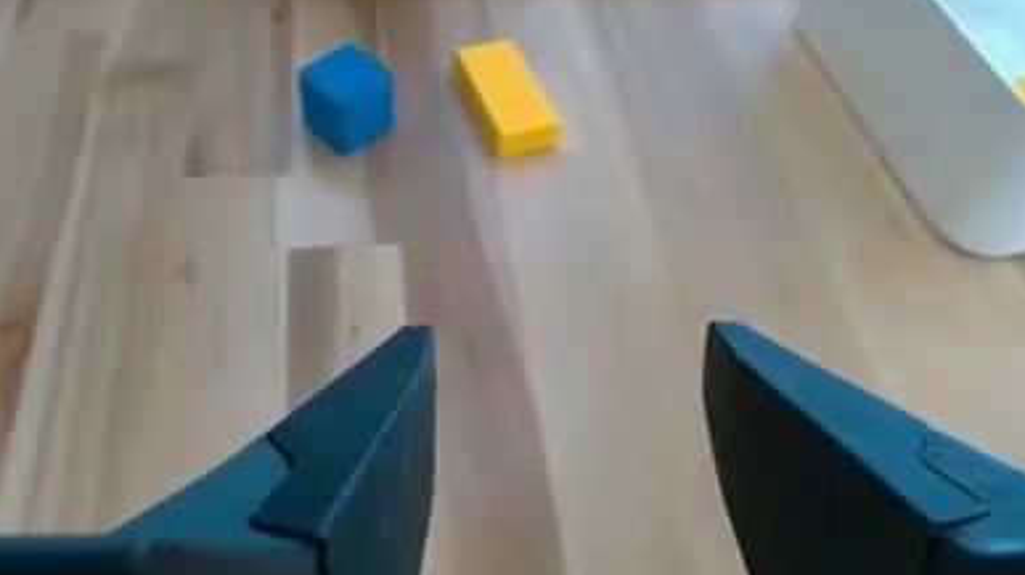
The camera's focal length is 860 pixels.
Input: Please work out how wide the blue cube is. Roughly is fine.
Output: Approx. 37 mm.
Input: Give the depth of the yellow block at (515, 115) relative to the camera. Roughly is fine.
Output: Approx. 385 mm.
Input: Depth to the blue cube, please. Roughly is fine.
Output: Approx. 366 mm.
